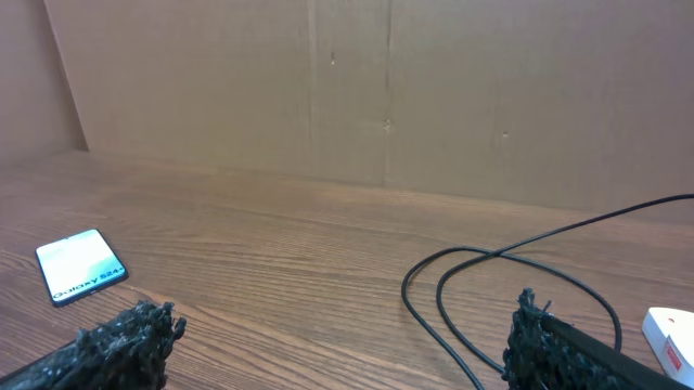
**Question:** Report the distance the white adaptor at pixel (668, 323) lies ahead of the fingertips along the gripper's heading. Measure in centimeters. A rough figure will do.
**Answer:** 16 centimeters along the approach axis.

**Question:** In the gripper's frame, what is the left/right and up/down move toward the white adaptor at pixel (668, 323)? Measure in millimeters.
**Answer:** The gripper should go 283 millimeters to the right and 159 millimeters down.

